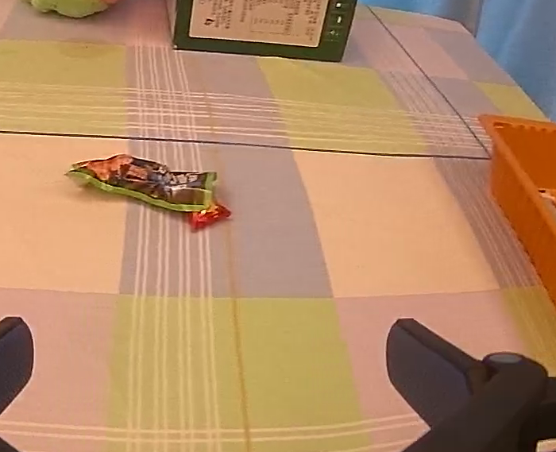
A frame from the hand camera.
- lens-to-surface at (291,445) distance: 31.8 centimetres
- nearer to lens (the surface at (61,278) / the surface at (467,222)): the surface at (61,278)
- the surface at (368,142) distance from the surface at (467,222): 12.6 centimetres
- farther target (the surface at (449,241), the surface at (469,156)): the surface at (469,156)
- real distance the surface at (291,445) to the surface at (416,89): 47.9 centimetres
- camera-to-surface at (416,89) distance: 67.3 centimetres
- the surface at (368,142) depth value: 56.5 centimetres
